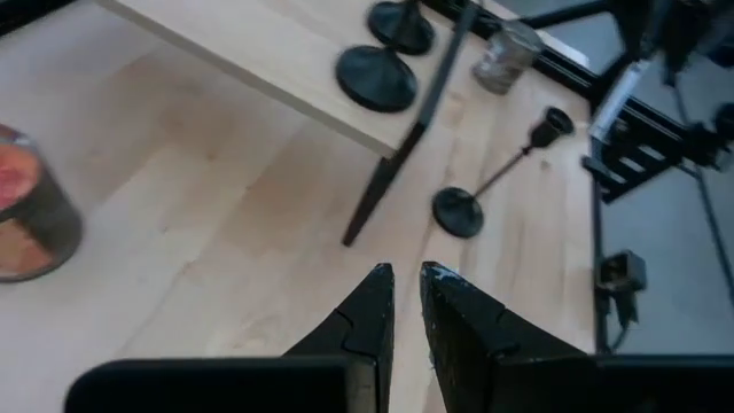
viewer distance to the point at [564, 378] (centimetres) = 4.1
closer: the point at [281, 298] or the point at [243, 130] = point at [281, 298]
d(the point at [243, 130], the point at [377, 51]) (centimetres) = 19.1
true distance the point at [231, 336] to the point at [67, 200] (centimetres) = 15.8
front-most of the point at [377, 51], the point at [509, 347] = point at [509, 347]
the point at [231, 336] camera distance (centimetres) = 29.7
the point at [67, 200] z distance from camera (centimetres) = 27.0
